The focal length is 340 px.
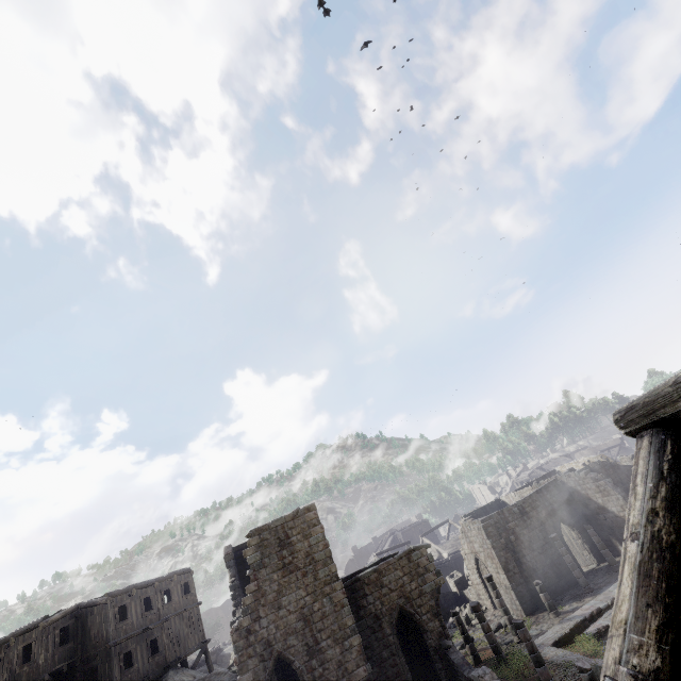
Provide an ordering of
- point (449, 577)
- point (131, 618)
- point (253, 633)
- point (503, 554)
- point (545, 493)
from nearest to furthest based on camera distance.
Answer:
point (253, 633) → point (131, 618) → point (503, 554) → point (545, 493) → point (449, 577)

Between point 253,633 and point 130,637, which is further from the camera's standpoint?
point 130,637

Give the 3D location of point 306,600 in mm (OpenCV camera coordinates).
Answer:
(-1795, 13932, 18234)

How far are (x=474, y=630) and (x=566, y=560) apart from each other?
31.3 feet

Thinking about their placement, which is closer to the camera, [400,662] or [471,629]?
[400,662]

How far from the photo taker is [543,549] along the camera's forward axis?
1141 inches

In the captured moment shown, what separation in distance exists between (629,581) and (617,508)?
3397cm

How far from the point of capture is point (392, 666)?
1811 centimetres

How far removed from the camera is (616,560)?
28344mm

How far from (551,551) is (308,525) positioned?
22897 millimetres

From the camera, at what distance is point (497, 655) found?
18.5 meters

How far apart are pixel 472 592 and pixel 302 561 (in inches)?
898

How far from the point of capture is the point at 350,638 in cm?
1759

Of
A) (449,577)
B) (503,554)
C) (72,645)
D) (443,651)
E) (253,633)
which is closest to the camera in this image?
(253,633)

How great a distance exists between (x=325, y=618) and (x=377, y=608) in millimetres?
3307

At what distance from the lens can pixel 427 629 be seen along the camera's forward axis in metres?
19.1

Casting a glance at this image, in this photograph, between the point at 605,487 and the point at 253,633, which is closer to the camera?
the point at 253,633

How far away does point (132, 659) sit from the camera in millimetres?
22938

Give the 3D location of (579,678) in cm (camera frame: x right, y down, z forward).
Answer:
(1130, 1598, 1611)

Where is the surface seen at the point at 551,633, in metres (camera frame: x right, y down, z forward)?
(13.14, 18.24, 21.19)

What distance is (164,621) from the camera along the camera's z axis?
86.5ft

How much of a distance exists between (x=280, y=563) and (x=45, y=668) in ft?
53.0

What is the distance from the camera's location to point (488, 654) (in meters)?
22.5
